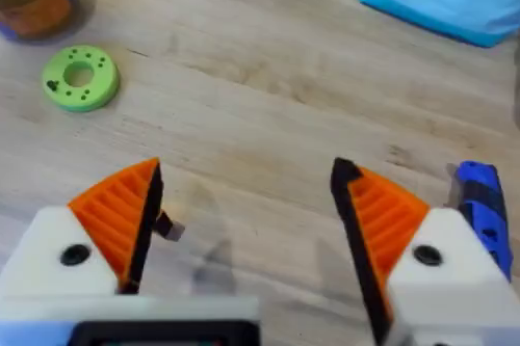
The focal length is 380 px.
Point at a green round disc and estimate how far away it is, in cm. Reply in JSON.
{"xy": [80, 59], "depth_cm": 48.3}
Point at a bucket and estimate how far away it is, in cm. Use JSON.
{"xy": [32, 11], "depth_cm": 45.3}
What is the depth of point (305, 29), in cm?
54.4
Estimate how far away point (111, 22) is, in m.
0.528
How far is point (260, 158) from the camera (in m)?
0.473
